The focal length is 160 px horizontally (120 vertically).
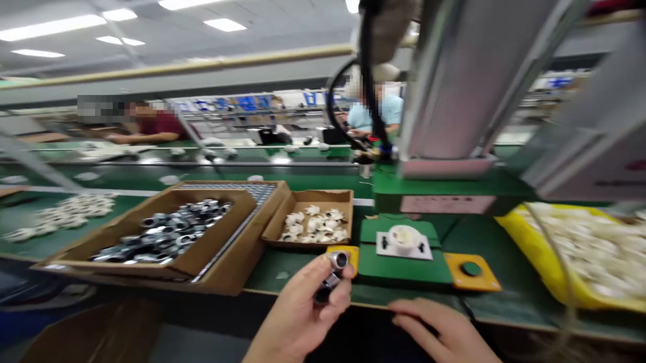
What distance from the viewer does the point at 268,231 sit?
0.430 m

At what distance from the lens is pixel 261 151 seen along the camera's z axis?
134.5cm

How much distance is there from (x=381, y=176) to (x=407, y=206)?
44 mm

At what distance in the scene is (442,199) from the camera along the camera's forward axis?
0.127 meters

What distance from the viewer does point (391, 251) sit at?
31.5 cm

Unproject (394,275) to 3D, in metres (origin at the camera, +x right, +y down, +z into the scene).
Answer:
(0.130, 0.227, 0.292)

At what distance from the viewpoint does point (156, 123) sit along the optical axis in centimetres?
195.8

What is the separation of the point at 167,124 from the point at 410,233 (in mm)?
2545

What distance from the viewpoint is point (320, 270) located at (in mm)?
188

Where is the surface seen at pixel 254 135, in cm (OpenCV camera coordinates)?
(-51.5, -47.2, 130.6)

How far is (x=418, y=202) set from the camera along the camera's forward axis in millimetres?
135

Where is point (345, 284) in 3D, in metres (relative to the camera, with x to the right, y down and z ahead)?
(0.027, 0.158, 0.193)

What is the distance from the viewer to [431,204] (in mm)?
135

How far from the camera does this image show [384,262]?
1.035ft
